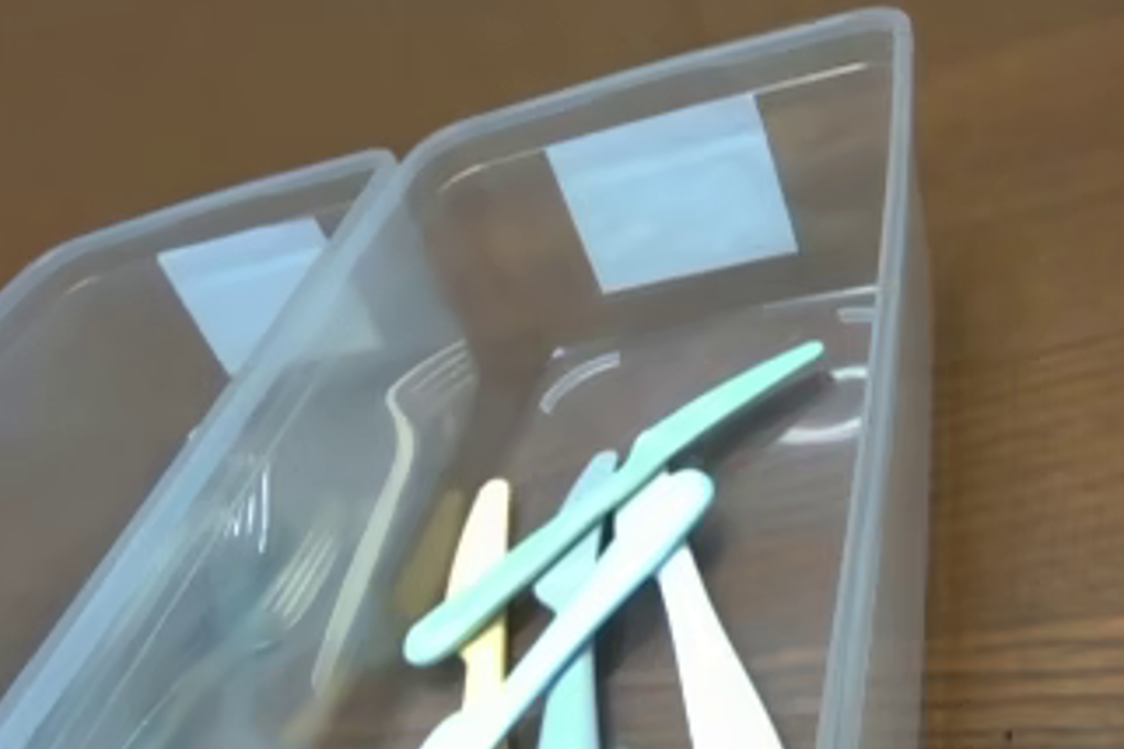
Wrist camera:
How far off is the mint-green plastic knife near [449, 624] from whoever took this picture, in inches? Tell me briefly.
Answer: I'd estimate 14.0 in.
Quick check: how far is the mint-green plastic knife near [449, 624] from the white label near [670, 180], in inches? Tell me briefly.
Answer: About 7.2 in apart.
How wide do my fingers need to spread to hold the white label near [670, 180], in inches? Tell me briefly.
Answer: 3.2 in or so.
